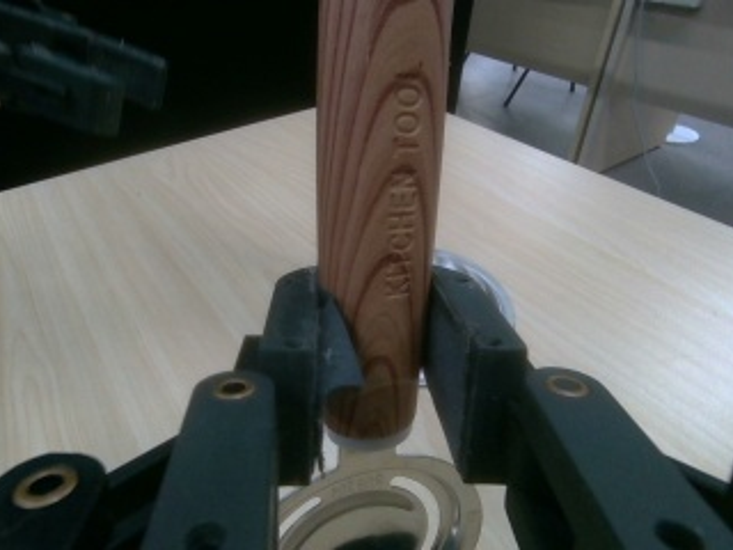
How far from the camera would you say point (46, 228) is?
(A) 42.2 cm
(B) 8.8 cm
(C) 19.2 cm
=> A
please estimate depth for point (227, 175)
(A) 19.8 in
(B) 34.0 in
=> A
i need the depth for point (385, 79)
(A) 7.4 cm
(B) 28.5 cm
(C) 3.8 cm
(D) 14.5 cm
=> A
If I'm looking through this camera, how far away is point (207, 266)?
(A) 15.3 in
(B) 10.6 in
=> A
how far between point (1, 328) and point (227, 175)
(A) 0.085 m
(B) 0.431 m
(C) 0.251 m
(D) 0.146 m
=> C
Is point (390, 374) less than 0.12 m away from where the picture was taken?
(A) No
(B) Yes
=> B
